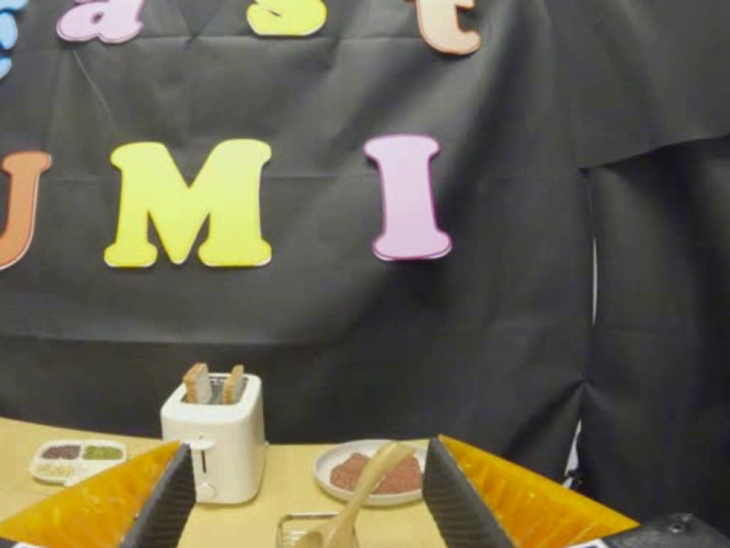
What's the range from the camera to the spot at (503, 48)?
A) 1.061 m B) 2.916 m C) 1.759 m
A

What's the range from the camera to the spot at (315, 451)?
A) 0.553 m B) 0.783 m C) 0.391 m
B

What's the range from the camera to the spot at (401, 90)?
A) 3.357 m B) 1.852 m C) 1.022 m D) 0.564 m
C

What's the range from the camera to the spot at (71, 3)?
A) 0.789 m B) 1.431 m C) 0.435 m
A

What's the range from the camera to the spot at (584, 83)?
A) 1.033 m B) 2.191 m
A

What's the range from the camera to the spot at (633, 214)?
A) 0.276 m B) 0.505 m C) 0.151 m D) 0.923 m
D

